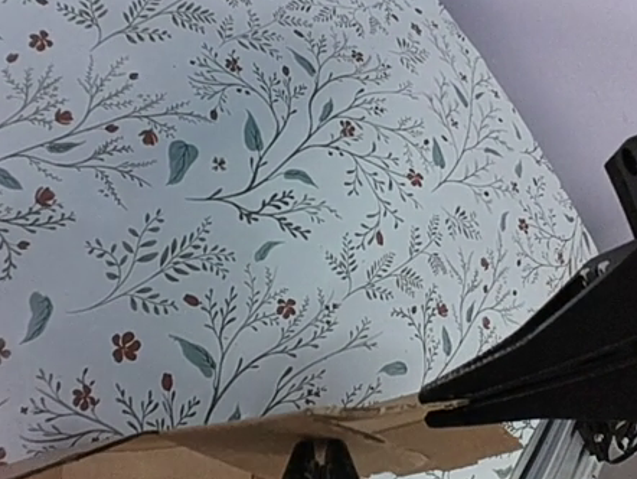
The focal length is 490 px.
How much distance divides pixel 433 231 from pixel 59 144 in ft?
0.971

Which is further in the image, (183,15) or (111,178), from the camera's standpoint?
(183,15)

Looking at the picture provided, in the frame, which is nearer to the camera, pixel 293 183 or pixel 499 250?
pixel 293 183

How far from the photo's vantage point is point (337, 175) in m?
0.370

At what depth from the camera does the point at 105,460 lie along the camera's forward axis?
211 mm

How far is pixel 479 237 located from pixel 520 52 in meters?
0.320

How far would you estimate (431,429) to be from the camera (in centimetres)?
13.2

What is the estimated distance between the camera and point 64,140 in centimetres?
25.8

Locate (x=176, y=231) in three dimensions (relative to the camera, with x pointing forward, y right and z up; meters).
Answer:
(0.282, -0.084, 0.004)

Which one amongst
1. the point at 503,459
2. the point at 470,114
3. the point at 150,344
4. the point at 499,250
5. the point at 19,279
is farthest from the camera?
the point at 470,114

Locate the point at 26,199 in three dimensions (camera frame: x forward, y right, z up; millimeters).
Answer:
(236, -160, 20)

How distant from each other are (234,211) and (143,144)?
72 mm

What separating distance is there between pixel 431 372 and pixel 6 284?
29.4cm

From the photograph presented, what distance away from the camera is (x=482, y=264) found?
0.434 meters

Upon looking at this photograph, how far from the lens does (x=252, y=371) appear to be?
11.08 inches

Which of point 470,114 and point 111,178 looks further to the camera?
point 470,114

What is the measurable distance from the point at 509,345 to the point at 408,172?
11.93 inches

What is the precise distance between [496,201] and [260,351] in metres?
0.310

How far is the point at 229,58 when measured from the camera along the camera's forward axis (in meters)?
0.347

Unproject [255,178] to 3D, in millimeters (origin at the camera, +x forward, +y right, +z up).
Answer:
(327, -42, 41)

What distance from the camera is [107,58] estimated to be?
0.290 m

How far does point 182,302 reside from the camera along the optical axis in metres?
0.271

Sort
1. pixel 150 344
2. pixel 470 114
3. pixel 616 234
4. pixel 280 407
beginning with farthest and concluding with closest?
pixel 616 234, pixel 470 114, pixel 280 407, pixel 150 344
